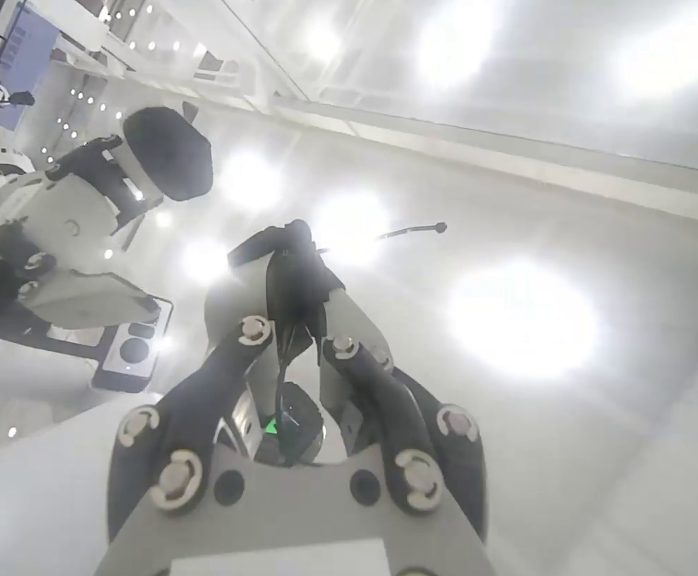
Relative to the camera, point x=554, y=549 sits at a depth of 4.244 m.
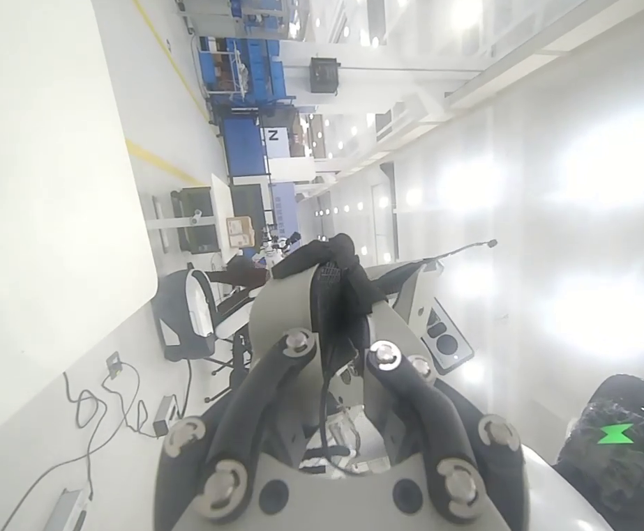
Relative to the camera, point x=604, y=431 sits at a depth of 0.467 m.
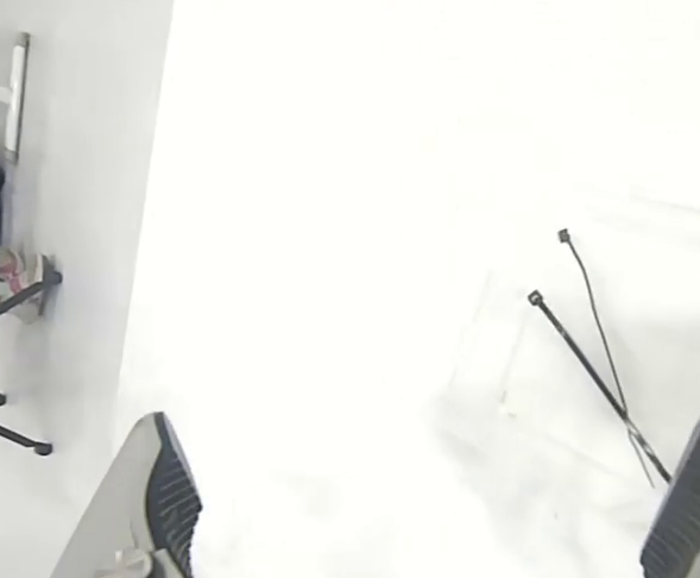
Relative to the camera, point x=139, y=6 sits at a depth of 1.903 m.
